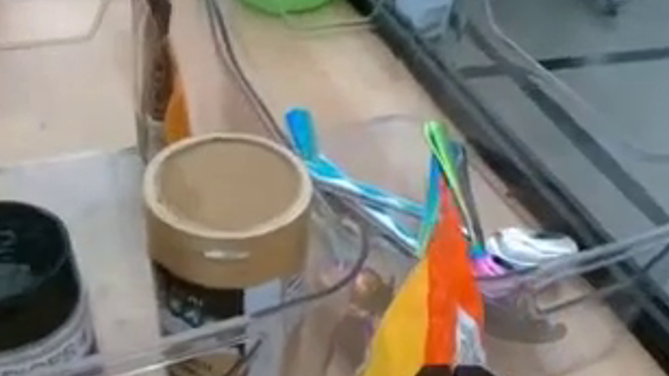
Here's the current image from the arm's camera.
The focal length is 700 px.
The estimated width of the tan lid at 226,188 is 5.2cm.
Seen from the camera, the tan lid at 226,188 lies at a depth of 24.7cm.
